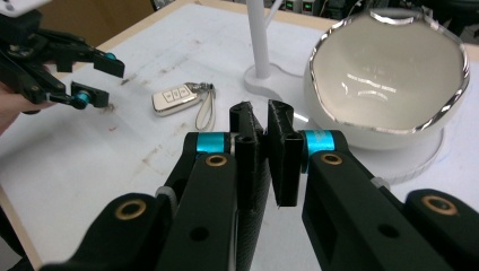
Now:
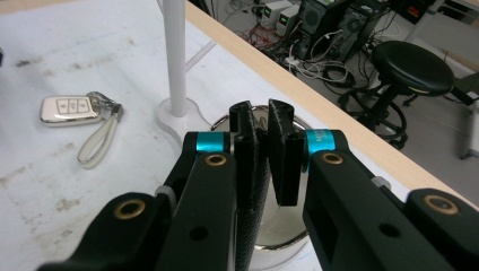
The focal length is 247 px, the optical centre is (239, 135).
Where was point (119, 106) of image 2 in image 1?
[211, 85]
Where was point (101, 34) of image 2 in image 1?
[171, 45]
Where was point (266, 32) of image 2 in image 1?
hidden
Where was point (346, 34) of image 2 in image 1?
out of view
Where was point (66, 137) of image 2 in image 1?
[177, 120]
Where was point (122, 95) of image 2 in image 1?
[208, 79]
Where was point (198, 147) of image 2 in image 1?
on the gripper
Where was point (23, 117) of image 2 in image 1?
[140, 116]
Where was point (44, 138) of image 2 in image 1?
[162, 125]
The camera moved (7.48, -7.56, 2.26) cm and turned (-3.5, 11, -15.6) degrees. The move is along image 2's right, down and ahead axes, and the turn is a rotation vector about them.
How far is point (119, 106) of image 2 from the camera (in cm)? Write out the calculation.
Same point in image 1: (211, 85)
Lens distortion: small
Without the rotation = (211, 85) rotated by (3.5, -11, 15.6) degrees = (179, 54)
Disparity in x = 179 - 119 = 60 px
Pixels from centre = 179 - 239 = -60 px
Depth = (focal length · move right - pixels from centre · move ahead) / disparity = (247 · 7.48 - (-60) · 2.26) / 60 = (1847.56 - (-135.6)) / 60 = 1983.16 / 60 = 33.1 cm
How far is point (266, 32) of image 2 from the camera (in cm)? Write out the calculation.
Same point in image 1: hidden, so can't triangulate
Estimated depth ≈ 168.6 cm
